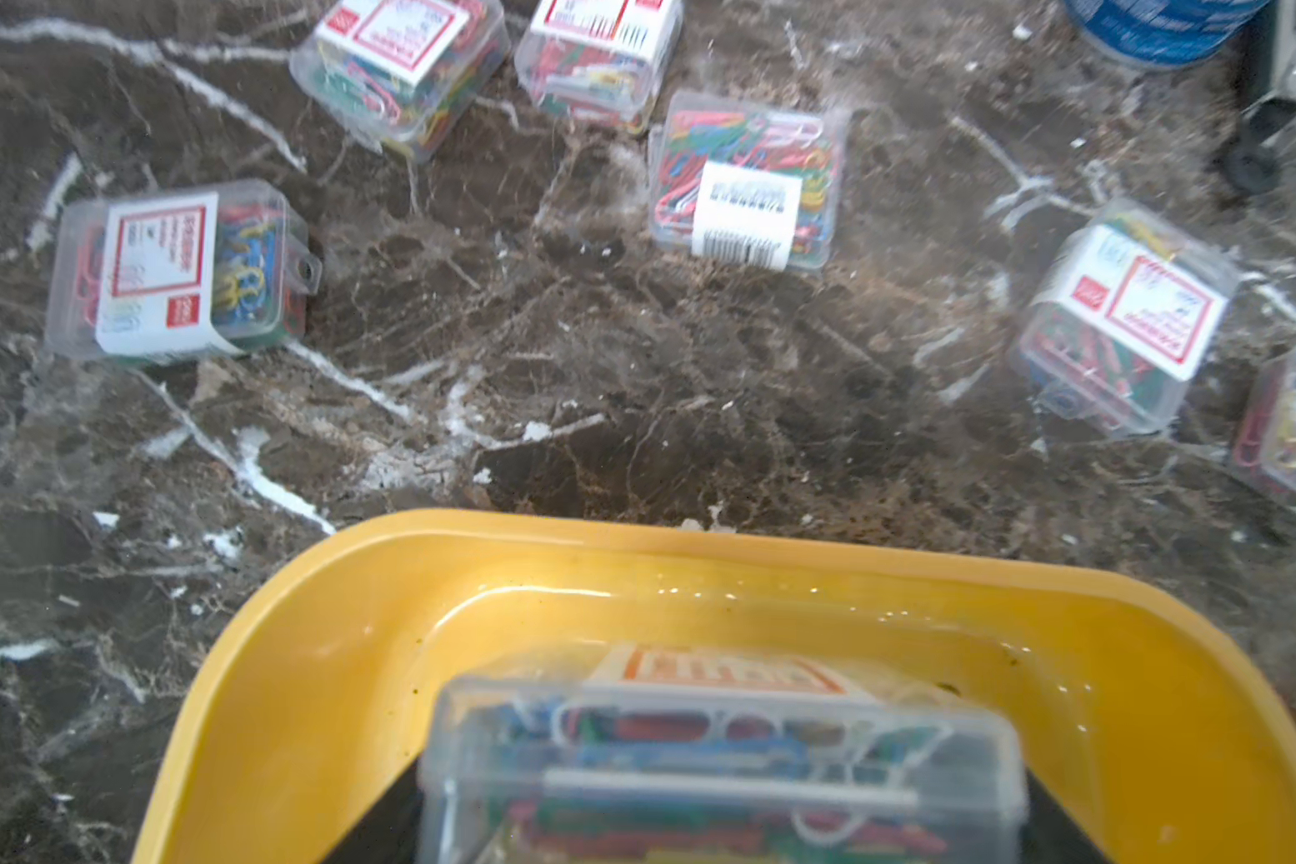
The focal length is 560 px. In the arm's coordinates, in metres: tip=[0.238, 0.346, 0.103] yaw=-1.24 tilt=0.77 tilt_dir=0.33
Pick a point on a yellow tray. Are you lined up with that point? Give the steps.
Yellow tray: at (305, 643)
Going straight down, the gripper lands at: (717, 660)
Gap right in the image ~ -0.101 m
Gap up in the image ~ 0.008 m
Image right, in the arm's axes = (cos(yaw), sin(yaw)) = (cos(-1.24), sin(-1.24)) = (0.325, -0.946)
Image up, in the arm's axes = (-sin(yaw), cos(yaw)) = (0.946, 0.325)
Move = gap right * image right + gap up * image up = -0.101 * (0.325, -0.946) + 0.008 * (0.946, 0.325) = (-0.025, 0.098) m
Goal = tip + move = (0.238, 0.346) + (-0.025, 0.098) = (0.213, 0.444) m
Distance to move = sqrt((-0.025)**2 + 0.098**2) = 0.101 m
Lined up (within 0.02 m)? 0.101 >= 0.02, so no
